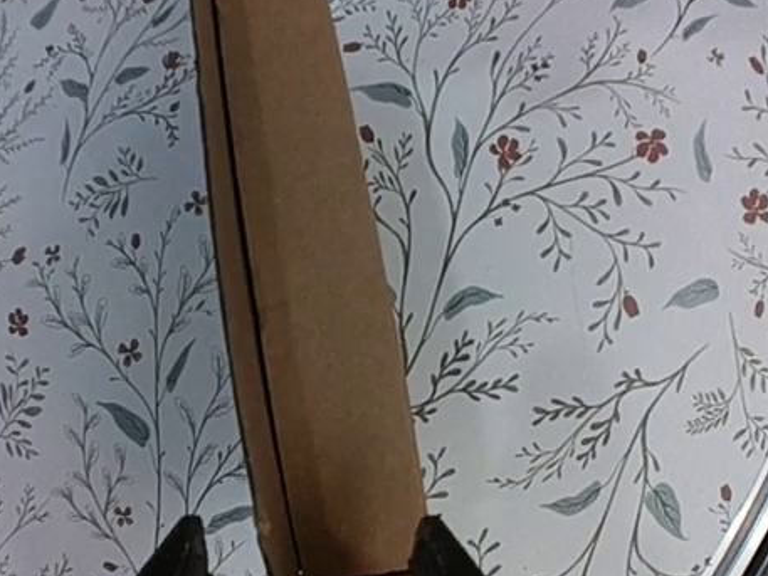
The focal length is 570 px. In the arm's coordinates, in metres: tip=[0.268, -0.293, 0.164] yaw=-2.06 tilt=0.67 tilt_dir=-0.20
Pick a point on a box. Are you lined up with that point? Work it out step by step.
Box: pixel (323, 408)
Where the gripper would land if lowered vertically: (337, 511)
Error right in the picture ≈ -0.003 m
Error up in the picture ≈ 0.023 m
Picture right, in the arm's axes = (cos(yaw), sin(yaw)) = (cos(-2.06), sin(-2.06)) = (-0.470, -0.883)
Picture up, in the arm's axes = (-sin(yaw), cos(yaw)) = (0.883, -0.470)
Move = error right × picture right + error up × picture up = -0.003 × (-0.470, -0.883) + 0.023 × (0.883, -0.470) = (0.022, -0.008) m
Goal = tip + move = (0.268, -0.293) + (0.022, -0.008) = (0.290, -0.301) m
Length of the move = √(0.022² + (-0.008)²) = 0.023 m
Lined up (within 0.02 m)? 0.023 ≥ 0.02, so no
